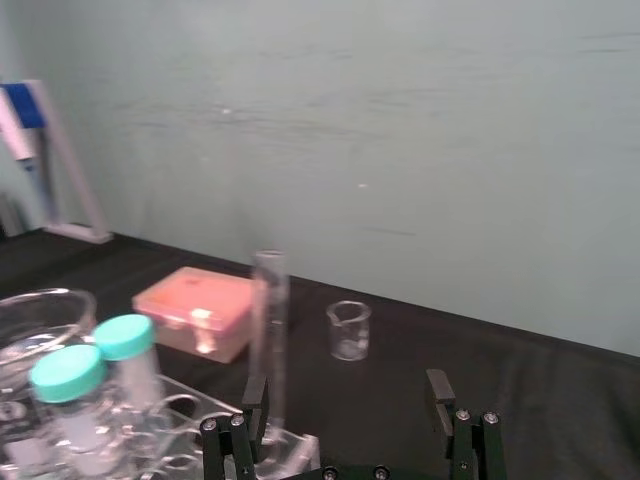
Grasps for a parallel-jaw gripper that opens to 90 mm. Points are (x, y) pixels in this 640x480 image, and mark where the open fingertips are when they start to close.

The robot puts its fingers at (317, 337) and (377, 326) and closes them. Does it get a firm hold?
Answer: Yes

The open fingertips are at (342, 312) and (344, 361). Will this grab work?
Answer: Yes

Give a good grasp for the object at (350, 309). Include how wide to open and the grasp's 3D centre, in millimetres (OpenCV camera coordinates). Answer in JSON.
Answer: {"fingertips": [[320, 334], [378, 334]], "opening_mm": 60, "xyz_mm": [26, 92, 410]}

